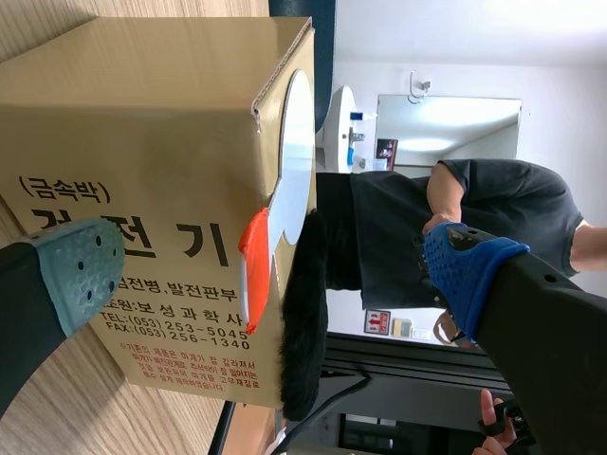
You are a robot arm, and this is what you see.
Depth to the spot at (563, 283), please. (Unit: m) 0.073
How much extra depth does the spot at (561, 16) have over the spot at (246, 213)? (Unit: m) 1.639
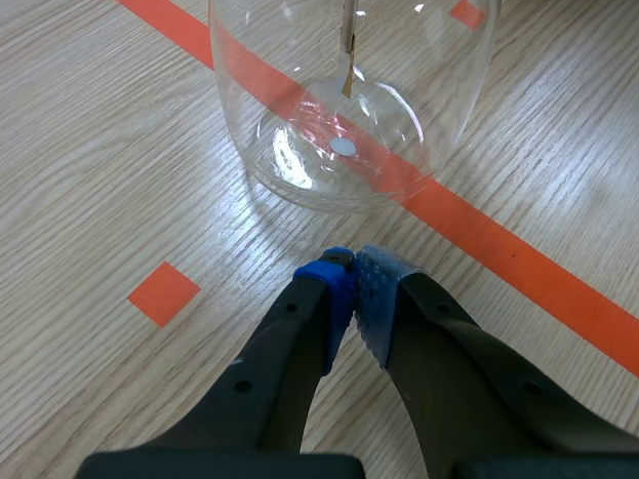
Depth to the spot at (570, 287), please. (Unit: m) 0.152
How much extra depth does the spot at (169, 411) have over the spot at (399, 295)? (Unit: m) 0.036
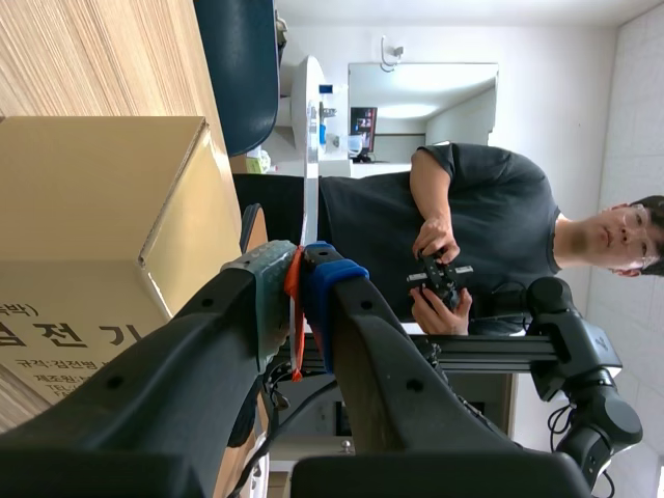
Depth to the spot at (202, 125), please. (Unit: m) 0.198
